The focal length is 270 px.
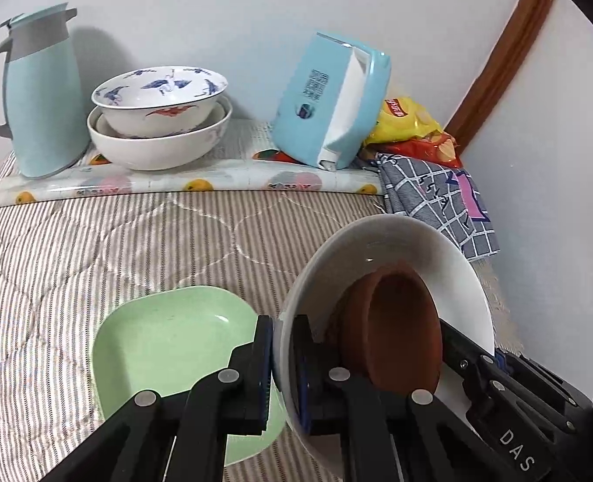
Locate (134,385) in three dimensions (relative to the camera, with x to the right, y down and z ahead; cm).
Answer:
(-12.8, 11.4, 16.2)

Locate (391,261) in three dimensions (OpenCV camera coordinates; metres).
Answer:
(0.052, 0.011, 0.139)

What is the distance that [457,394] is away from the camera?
0.359 feet

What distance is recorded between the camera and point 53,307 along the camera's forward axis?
176mm

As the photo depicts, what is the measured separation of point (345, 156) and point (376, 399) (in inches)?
14.84

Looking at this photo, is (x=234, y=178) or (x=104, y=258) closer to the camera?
(x=104, y=258)

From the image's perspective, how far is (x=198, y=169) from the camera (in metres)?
0.317

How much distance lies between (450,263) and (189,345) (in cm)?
20.1

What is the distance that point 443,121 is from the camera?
58.6 cm

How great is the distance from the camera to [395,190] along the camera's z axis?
14.59 inches

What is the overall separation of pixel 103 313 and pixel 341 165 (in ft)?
1.226

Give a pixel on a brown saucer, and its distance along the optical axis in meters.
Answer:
[400,331], 0.123 meters

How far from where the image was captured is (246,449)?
15.1 cm

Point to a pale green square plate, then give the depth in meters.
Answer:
(172, 344), 0.195 meters

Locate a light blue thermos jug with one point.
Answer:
[41, 95]

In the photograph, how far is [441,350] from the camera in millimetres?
117

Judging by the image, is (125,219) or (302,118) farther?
(302,118)

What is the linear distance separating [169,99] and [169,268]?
0.269m

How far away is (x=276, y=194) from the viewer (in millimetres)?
353
